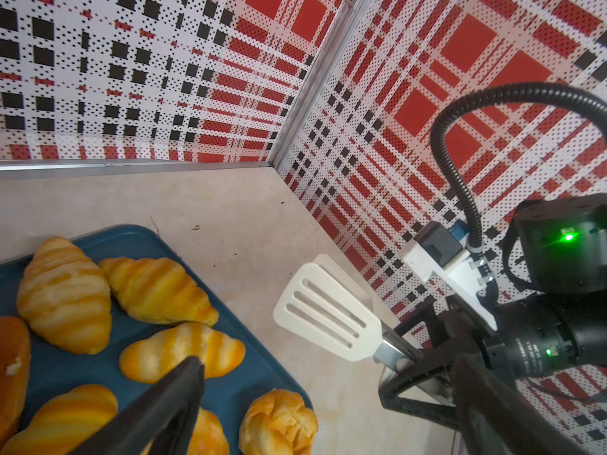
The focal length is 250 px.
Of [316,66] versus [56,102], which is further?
[316,66]

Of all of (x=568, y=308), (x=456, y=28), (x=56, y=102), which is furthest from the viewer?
(x=456, y=28)

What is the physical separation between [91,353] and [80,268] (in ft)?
0.277

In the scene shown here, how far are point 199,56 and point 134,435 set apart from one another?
54.3 centimetres

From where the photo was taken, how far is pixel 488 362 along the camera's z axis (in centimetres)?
17.4

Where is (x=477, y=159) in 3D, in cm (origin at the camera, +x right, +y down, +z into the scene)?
(34.9, -12.6, 47.7)

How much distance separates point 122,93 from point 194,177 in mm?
169

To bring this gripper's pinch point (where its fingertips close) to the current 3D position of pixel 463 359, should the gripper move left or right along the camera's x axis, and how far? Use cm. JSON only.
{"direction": "right", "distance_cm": 4.6}

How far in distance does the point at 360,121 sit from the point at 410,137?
0.421 feet

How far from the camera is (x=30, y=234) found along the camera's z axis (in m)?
0.350

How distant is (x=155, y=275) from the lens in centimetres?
33.1

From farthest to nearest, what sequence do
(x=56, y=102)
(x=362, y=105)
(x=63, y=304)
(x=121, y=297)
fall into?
(x=362, y=105)
(x=56, y=102)
(x=121, y=297)
(x=63, y=304)

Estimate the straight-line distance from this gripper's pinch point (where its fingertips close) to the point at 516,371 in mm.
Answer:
192

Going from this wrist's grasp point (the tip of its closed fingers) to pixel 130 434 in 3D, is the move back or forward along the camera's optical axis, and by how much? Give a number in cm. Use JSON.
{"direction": "back", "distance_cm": 2.4}

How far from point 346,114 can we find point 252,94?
8.97 inches

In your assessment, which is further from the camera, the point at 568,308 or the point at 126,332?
the point at 126,332

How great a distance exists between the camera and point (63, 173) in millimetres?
428

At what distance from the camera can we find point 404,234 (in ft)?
1.983

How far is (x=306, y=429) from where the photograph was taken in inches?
12.15

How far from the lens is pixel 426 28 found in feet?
1.596

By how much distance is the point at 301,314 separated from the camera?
0.209 m

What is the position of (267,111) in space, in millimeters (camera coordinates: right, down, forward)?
(-87, -277, 662)

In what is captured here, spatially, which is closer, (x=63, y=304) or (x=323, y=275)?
(x=323, y=275)

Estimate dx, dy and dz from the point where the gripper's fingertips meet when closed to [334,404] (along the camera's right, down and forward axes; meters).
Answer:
(0.041, 0.201, 0.294)

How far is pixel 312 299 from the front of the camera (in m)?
0.203

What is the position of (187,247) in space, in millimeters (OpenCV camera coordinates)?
(-187, 30, 443)

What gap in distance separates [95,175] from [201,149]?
0.716ft
